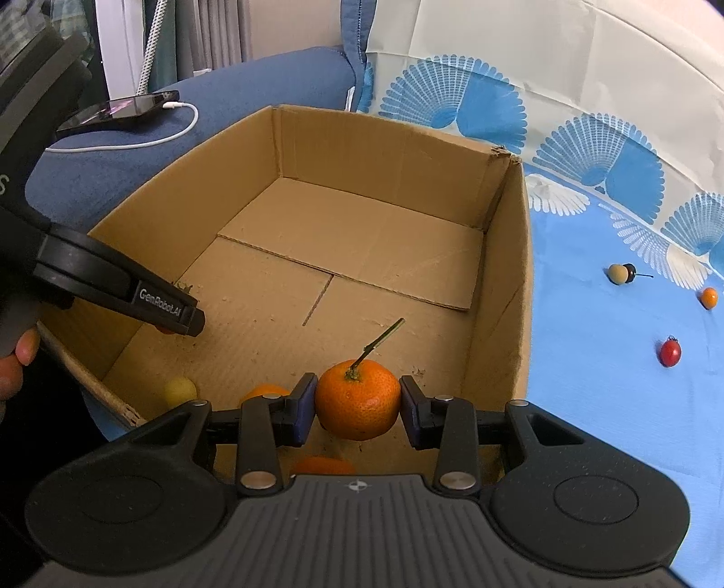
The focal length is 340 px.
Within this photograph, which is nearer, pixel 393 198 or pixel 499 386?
pixel 499 386

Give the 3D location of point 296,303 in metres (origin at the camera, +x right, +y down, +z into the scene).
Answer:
(-0.053, 0.001, 0.288)

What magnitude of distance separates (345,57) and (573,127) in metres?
0.440

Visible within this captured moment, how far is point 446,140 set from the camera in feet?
1.003

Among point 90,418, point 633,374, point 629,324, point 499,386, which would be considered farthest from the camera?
point 629,324

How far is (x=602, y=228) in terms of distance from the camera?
0.430 metres

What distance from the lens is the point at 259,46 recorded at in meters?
0.784

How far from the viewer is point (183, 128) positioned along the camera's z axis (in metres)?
0.285

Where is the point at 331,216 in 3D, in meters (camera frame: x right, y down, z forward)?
(-0.030, -0.094, 0.363)

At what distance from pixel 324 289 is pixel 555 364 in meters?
0.233

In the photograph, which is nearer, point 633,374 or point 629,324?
point 633,374

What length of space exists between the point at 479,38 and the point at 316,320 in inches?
21.63

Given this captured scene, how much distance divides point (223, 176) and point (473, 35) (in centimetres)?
48.7

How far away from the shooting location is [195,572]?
3.2 cm

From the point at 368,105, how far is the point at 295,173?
0.295 meters

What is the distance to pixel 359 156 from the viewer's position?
1.163 feet

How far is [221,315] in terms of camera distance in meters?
0.274

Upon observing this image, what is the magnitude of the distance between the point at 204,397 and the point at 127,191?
200mm

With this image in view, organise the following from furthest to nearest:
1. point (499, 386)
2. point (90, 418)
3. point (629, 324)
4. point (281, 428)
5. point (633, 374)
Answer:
point (629, 324) > point (633, 374) > point (90, 418) > point (499, 386) > point (281, 428)

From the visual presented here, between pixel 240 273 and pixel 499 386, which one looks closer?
pixel 499 386

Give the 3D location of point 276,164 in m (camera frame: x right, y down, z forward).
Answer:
(-0.103, -0.174, 0.395)

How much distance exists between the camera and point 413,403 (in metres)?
0.109

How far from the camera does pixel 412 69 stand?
19.72 inches
